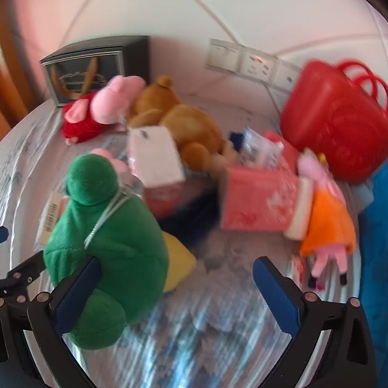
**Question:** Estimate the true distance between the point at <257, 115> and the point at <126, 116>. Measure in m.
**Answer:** 0.359 m

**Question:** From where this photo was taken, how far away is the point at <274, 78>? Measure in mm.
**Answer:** 357 mm

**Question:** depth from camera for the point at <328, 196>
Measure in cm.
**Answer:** 24.7 cm

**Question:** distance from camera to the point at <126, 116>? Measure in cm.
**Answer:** 29.7 cm

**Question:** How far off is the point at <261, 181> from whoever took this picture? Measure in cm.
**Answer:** 24.5 cm

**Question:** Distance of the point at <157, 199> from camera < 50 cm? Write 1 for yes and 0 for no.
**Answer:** 1

